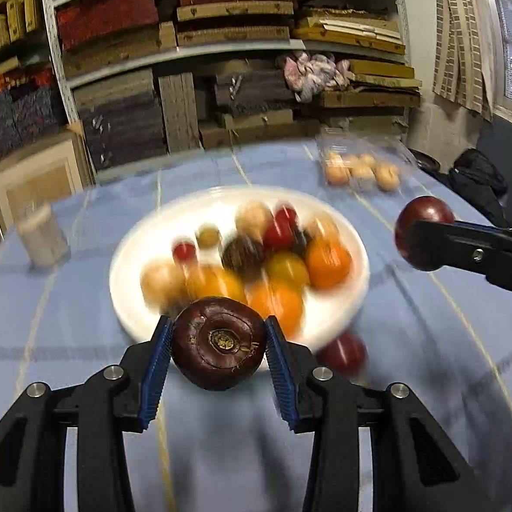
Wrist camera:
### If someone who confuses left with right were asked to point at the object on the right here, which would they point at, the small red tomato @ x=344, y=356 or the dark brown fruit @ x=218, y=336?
the dark brown fruit

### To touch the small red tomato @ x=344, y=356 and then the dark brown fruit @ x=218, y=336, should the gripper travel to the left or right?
left

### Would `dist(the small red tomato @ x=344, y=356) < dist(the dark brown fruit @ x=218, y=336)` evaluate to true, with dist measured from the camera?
no

